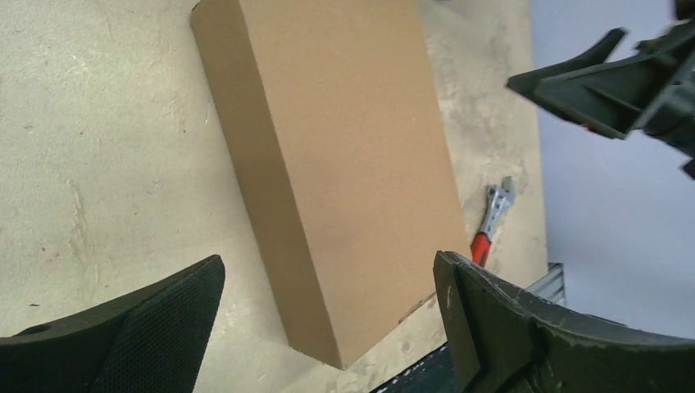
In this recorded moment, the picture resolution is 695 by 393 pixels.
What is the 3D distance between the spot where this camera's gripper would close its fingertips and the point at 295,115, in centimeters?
10.8

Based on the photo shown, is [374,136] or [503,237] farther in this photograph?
[503,237]

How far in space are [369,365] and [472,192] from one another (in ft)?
0.897

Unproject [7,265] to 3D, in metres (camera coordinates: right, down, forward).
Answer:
(-0.172, 0.033, 0.174)

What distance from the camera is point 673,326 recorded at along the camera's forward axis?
59.7 cm

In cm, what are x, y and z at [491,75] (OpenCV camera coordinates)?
(21.6, -19.4, 54.8)

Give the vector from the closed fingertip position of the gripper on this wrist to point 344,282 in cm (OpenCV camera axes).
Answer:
(0.2, 3.3, 9.2)

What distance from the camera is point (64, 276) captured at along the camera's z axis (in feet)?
0.617

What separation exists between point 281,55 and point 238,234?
0.128 meters

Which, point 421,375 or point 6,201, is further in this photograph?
point 421,375

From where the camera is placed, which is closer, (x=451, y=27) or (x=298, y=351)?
(x=298, y=351)

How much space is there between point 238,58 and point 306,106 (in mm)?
49

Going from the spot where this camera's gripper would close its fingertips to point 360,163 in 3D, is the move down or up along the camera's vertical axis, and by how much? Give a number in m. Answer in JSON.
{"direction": "up", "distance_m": 0.051}

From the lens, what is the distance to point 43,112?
0.605 feet

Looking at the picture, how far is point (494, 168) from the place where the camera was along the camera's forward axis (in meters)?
0.543

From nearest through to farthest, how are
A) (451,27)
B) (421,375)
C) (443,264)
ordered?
(443,264)
(421,375)
(451,27)

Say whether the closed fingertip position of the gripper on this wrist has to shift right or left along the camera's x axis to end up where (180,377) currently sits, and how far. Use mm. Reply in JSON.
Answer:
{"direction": "left", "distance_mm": 45}

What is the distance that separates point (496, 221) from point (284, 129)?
1.305 feet

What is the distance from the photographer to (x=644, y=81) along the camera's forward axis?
0.275 m

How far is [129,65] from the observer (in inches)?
8.36

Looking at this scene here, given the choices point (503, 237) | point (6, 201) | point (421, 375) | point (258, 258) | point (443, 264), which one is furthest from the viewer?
point (503, 237)

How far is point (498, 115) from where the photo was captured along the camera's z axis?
1.831 feet

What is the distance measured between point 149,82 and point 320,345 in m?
0.209

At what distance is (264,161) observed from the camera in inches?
8.88

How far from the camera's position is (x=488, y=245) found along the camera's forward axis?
1.604 feet

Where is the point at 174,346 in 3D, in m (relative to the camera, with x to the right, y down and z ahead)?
(-0.053, 0.044, 0.103)

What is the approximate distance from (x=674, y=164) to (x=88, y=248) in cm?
78.3
